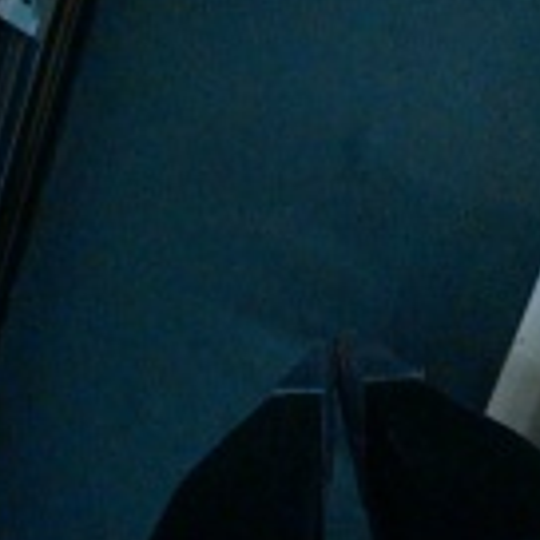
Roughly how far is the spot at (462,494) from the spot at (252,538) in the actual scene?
2.7 cm.
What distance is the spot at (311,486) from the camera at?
8.6 cm.
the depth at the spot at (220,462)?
9.3 cm.
